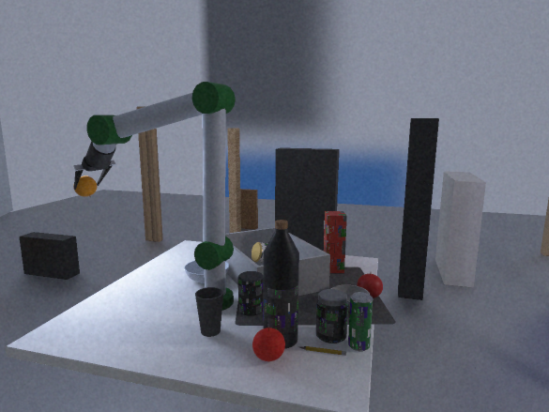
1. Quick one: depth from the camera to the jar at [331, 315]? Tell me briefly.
Around 0.965m.
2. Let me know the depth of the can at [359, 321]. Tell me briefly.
Approximately 0.933m.
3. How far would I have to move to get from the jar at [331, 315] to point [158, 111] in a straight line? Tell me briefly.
~0.699m
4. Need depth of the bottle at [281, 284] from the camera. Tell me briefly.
Approximately 0.926m.
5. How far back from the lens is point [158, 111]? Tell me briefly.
Depth: 1.056m.
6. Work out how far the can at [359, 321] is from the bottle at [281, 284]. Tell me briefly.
Straight line: 0.207m.
